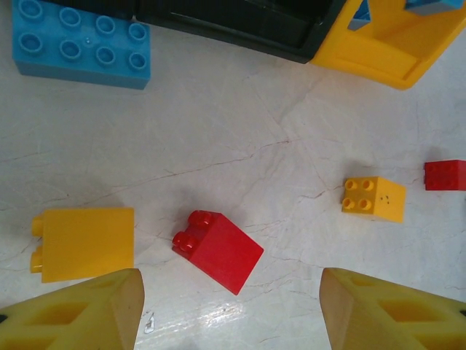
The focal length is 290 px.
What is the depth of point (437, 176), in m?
0.303
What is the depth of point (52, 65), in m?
0.139
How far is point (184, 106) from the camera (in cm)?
18.9
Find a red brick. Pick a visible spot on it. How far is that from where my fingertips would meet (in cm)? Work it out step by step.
Where the fingertips would meet: pixel (231, 284), depth: about 9.3 cm
Red brick: pixel (218, 250), depth: about 16.1 cm
Forward = object depth - fingertip depth = 16.1 - 9.3 = 6.8 cm
Right of the fingertips: about -0.6 cm
Down from the fingertips: about 0.7 cm
Distance = sqrt(forward^2 + right^2 + down^2) = sqrt(6.8^2 + (-0.6)^2 + 0.7^2) = 6.9 cm
